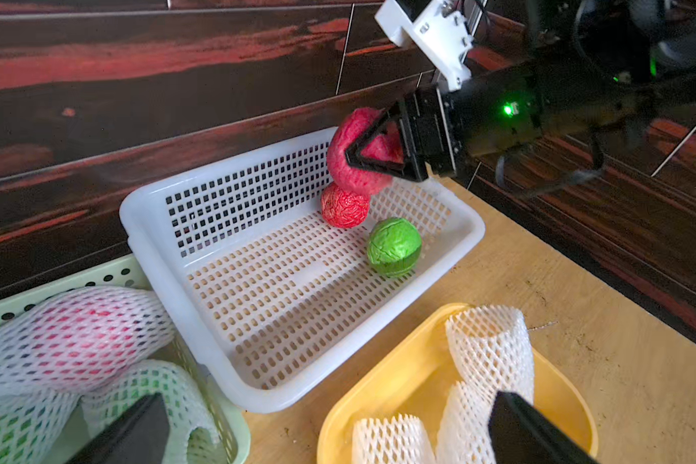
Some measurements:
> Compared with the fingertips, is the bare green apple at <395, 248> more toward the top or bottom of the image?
Top.
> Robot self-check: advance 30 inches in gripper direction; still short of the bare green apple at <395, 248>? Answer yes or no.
No.
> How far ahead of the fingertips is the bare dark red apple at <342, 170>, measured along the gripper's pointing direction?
9.2 inches.
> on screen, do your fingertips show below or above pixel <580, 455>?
Above.
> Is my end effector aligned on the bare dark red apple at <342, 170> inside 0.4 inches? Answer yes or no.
No.
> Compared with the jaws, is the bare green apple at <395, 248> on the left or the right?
Right.
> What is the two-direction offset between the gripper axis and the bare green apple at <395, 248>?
Right 3.5 inches, down 5.0 inches.
